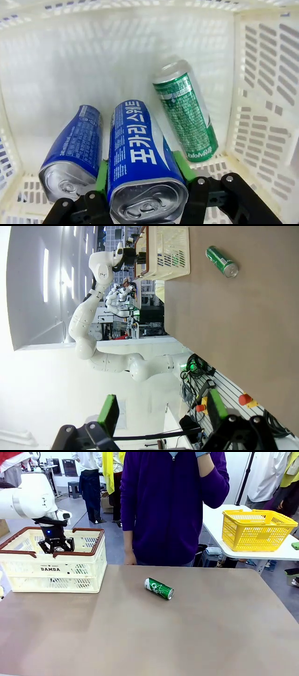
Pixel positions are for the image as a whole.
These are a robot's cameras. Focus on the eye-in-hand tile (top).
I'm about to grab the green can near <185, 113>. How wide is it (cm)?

5.0 cm, roughly.

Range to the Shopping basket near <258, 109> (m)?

Roughly 0.210 m from the viewpoint.

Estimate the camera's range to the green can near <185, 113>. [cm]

21.6 cm, roughly.

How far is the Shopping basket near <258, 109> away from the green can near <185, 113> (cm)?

That's roughly 10.3 cm.

